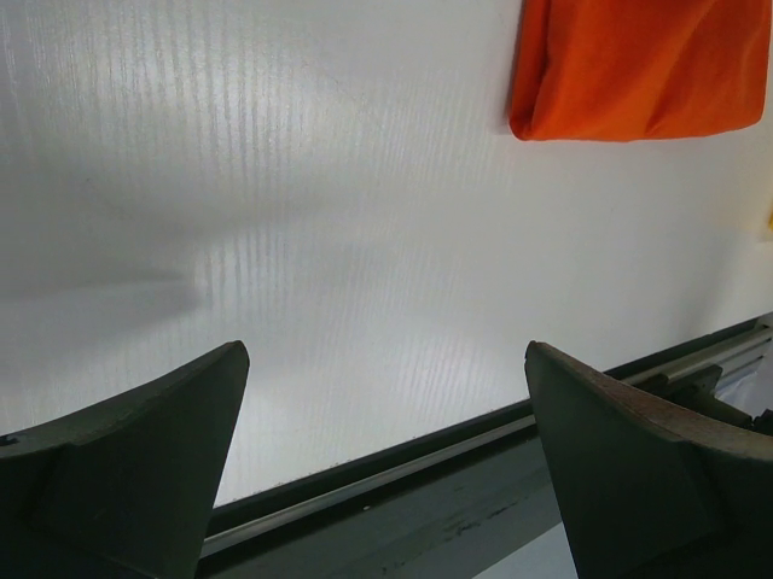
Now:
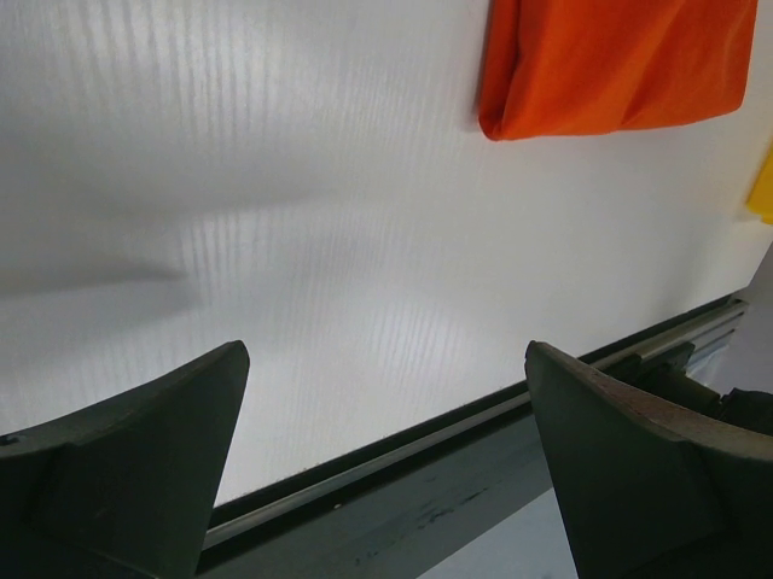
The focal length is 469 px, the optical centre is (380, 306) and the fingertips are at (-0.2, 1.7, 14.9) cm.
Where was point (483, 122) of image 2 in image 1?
[514, 123]
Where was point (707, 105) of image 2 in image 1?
[727, 117]
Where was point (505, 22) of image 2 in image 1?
[535, 29]
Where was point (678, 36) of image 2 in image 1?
[697, 48]
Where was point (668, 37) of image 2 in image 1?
[688, 49]
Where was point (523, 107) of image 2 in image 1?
[551, 110]
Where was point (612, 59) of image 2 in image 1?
[636, 67]
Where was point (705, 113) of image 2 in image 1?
[726, 126]
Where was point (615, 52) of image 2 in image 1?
[638, 60]
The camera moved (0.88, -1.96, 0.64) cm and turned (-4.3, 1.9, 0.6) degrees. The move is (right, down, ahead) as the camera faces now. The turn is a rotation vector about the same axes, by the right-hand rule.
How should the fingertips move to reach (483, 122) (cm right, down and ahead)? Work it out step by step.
Match in image 1: (514, 123)
Lens distortion: small
Corrected for the turn = (514, 123) rotated by (4.3, -1.9, -0.6) degrees = (499, 82)
Shift in y = 82 - 122 = -40 px
Pixels from centre = 82 - 306 = -224 px
Depth = (focal length · move down - pixels from centre · move ahead) / shift = (469 · (-1.96) - (-224) · 0.64) / (-40) = (-919.24 - (-143.36)) / (-40) = -775.88 / (-40) = 19.4 cm
Right of the camera ≈ 4.4 cm
Down from the camera ≈ -7.8 cm
Offset = (right, down, depth) - fingertips = (4.4, -7.8, 19.4) - (-0.2, 1.7, 14.9) = (4.6, -9.5, 4.5) cm
Between the fingers? no
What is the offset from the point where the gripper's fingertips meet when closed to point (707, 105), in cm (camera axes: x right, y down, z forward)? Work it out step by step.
Match in image 1: (727, 117)
Lens distortion: small
Corrected for the turn = (727, 117) rotated by (4.3, -1.9, -0.6) degrees = (712, 76)
Shift in y = 76 - 105 = -29 px
Pixels from centre = 76 - 306 = -230 px
Depth = (focal length · move down - pixels from centre · move ahead) / shift = (469 · (-1.96) - (-230) · 0.64) / (-29) = (-919.24 - (-147.2)) / (-29) = -772.04 / (-29) = 26.6 cm
Right of the camera ≈ 19.3 cm
Down from the camera ≈ -11.9 cm
Offset = (right, down, depth) - fingertips = (19.3, -11.9, 26.6) - (-0.2, 1.7, 14.9) = (19.5, -13.6, 11.7) cm
Between the fingers? no
